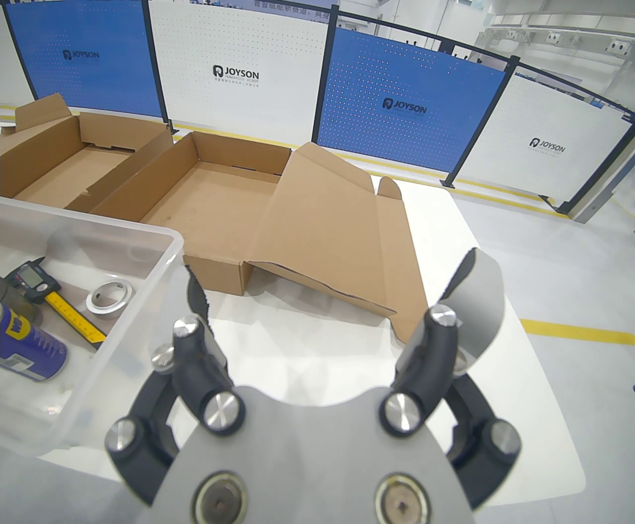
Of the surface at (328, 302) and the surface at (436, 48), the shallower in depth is the surface at (328, 302).
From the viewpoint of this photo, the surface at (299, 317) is 0.31 m away.
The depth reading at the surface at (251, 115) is 2.26 m.
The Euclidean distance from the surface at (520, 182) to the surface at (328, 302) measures 3.06 m.
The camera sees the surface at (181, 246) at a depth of 0.23 m.
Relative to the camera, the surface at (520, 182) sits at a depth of 2.40 m.
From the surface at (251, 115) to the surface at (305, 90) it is 0.58 m.
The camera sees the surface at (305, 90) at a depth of 2.06 m.
